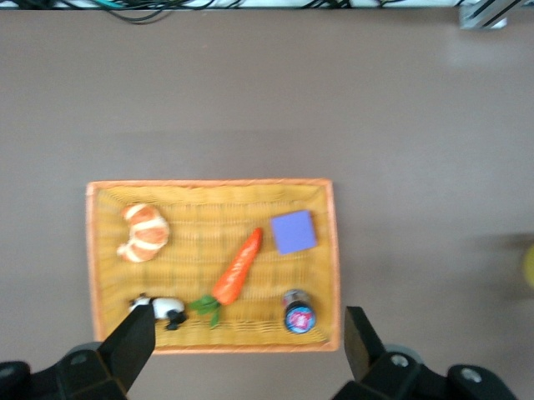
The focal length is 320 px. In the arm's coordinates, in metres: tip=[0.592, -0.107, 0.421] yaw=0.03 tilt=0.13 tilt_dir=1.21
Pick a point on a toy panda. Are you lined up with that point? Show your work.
Toy panda: at (169, 308)
Going straight down, the gripper lands at: (253, 246)
Gap right in the image ≈ -0.145 m
Gap up in the image ≈ -0.103 m
Image right, in the arm's axes = (cos(yaw), sin(yaw)) = (cos(0.03), sin(0.03)) = (1.000, 0.030)
Image up, in the arm's axes = (-sin(yaw), cos(yaw)) = (-0.030, 1.000)
Move = gap right * image right + gap up * image up = -0.145 * (1.000, 0.030) + (-0.103) * (-0.030, 1.000) = (-0.142, -0.107) m
Goal = tip + move = (0.592, -0.107) + (-0.142, -0.107) = (0.450, -0.214) m
Length of the move = sqrt((-0.142)^2 + (-0.107)^2) = 0.178 m
Lined up (within 0.02 m)? 0.178 >= 0.02, so no
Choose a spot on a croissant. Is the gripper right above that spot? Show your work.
Croissant: at (148, 227)
Going straight down, the gripper lands at: (253, 246)
Gap right in the image ≈ -0.171 m
Gap up in the image ≈ 0.039 m
Image right, in the arm's axes = (cos(yaw), sin(yaw)) = (cos(0.03), sin(0.03)) = (1.000, 0.030)
Image up, in the arm's axes = (-sin(yaw), cos(yaw)) = (-0.030, 1.000)
Move = gap right * image right + gap up * image up = -0.171 * (1.000, 0.030) + 0.039 * (-0.030, 1.000) = (-0.172, 0.034) m
Goal = tip + move = (0.592, -0.107) + (-0.172, 0.034) = (0.420, -0.073) m
Length of the move = sqrt((-0.172)^2 + 0.034^2) = 0.175 m
Lined up (within 0.02 m)? 0.175 >= 0.02, so no
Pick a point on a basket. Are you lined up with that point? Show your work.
Basket: at (212, 216)
Going straight down, the gripper lands at: (253, 246)
Gap right in the image ≈ -0.072 m
Gap up in the image ≈ 0.054 m
Image right, in the arm's axes = (cos(yaw), sin(yaw)) = (cos(0.03), sin(0.03)) = (1.000, 0.030)
Image up, in the arm's axes = (-sin(yaw), cos(yaw)) = (-0.030, 1.000)
Move = gap right * image right + gap up * image up = -0.072 * (1.000, 0.030) + 0.054 * (-0.030, 1.000) = (-0.074, 0.052) m
Goal = tip + move = (0.592, -0.107) + (-0.074, 0.052) = (0.518, -0.055) m
Length of the move = sqrt((-0.074)^2 + 0.052^2) = 0.090 m
Lined up (within 0.02 m)? 0.090 >= 0.02, so no
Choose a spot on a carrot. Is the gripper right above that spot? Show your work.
Carrot: at (225, 292)
Going straight down, the gripper lands at: (253, 246)
Gap right in the image ≈ -0.048 m
Gap up in the image ≈ -0.075 m
Image right, in the arm's axes = (cos(yaw), sin(yaw)) = (cos(0.03), sin(0.03)) = (1.000, 0.030)
Image up, in the arm's axes = (-sin(yaw), cos(yaw)) = (-0.030, 1.000)
Move = gap right * image right + gap up * image up = -0.048 * (1.000, 0.030) + (-0.075) * (-0.030, 1.000) = (-0.046, -0.076) m
Goal = tip + move = (0.592, -0.107) + (-0.046, -0.076) = (0.546, -0.183) m
Length of the move = sqrt((-0.046)^2 + (-0.076)^2) = 0.089 m
Lined up (within 0.02 m)? 0.089 >= 0.02, so no
